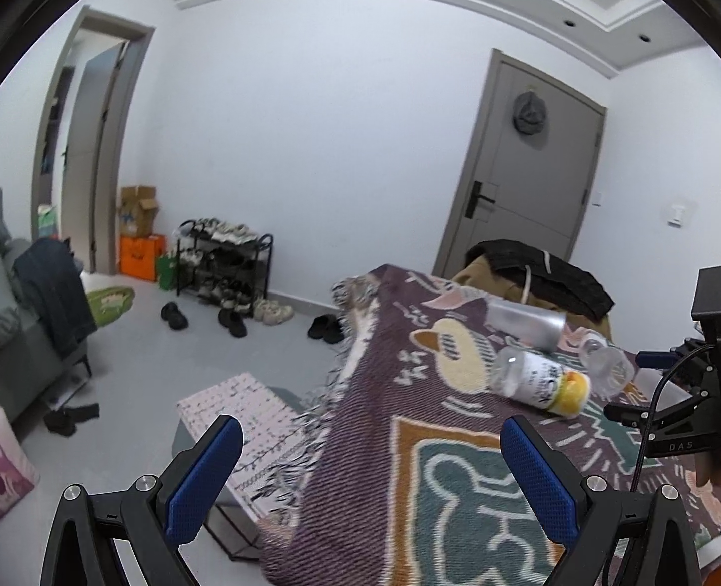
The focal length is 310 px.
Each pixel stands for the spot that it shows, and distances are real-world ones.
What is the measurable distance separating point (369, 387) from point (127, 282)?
8.031ft

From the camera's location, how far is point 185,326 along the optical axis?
1.574 metres

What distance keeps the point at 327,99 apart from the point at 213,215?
3.540 feet

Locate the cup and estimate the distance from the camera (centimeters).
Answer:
[527, 322], 52.2 centimeters

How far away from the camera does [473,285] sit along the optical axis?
2.729 feet

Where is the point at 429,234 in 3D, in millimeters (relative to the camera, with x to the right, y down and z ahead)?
(418, -362, 1838)

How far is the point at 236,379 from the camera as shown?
27.94 inches

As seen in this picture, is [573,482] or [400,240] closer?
[573,482]

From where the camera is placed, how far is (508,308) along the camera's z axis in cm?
54.4

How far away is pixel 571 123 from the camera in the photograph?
144.3 cm

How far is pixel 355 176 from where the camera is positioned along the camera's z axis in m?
1.771

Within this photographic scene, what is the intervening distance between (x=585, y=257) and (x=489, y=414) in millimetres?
1823

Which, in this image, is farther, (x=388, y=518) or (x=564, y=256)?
(x=564, y=256)

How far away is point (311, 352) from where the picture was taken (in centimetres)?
168.2

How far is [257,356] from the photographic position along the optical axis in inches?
60.04

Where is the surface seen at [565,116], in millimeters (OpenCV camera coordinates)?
(1299, -1201, 1436)

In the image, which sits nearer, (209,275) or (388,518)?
(388,518)

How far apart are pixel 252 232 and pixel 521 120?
1.791 metres
